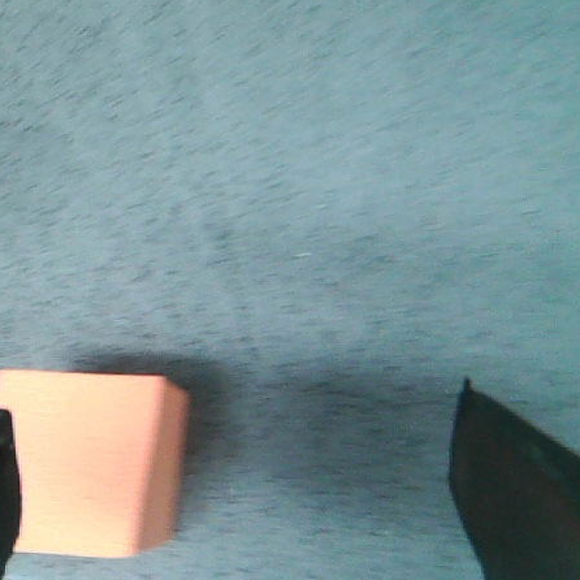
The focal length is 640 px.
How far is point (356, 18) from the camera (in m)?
0.337
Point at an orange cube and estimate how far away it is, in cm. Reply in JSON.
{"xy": [99, 437], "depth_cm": 22.0}
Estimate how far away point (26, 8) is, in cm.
35.3
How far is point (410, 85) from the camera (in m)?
0.323
